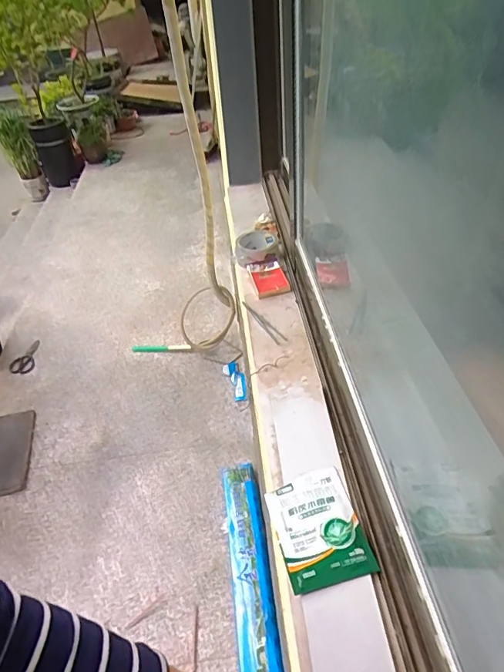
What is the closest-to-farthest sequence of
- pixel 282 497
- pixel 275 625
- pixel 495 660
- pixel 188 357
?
1. pixel 495 660
2. pixel 282 497
3. pixel 275 625
4. pixel 188 357

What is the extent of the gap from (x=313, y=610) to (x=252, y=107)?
1.139m

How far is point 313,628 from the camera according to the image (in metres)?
0.486

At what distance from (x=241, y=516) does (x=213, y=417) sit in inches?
16.46

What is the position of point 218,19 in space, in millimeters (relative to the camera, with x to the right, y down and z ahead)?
(-75, -708, 1035)

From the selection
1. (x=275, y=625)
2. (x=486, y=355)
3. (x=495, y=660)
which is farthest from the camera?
(x=486, y=355)

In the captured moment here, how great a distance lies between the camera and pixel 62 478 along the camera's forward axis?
1567mm

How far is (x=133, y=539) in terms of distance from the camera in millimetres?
1383

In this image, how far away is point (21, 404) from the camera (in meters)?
1.841

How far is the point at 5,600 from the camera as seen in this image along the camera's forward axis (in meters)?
0.323

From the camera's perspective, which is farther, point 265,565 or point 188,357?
point 188,357

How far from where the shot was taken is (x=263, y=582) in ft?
3.931

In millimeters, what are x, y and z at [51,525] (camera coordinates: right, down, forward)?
(-627, 591, 1444)

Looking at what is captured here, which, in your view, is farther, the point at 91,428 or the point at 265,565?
the point at 91,428

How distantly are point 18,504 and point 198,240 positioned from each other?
1.634 m

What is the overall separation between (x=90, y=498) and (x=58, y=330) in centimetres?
93.1

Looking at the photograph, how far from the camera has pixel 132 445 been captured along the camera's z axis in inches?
64.35

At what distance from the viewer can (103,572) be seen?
131.8 centimetres

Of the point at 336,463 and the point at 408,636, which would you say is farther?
the point at 336,463

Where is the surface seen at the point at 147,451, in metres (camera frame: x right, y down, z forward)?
(-0.365, 0.405, 1.615)

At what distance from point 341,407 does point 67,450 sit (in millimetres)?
1290

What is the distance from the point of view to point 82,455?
64.02 inches

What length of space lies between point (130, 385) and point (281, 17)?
1331 mm
